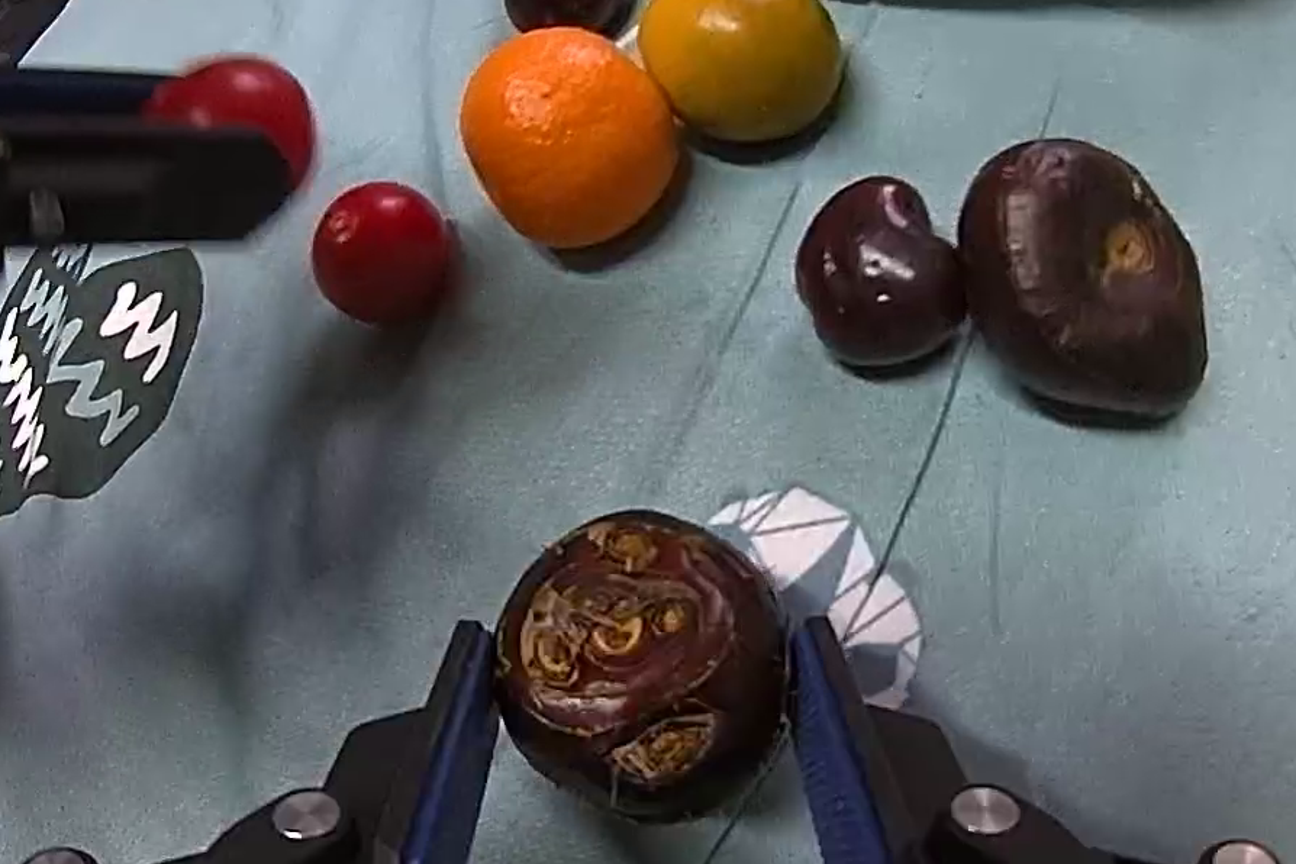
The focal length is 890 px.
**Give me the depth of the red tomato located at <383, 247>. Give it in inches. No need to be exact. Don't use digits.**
Seven inches.

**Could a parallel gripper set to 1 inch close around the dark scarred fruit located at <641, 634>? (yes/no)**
No.

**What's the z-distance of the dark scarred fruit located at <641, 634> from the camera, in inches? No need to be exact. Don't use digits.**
Four inches.

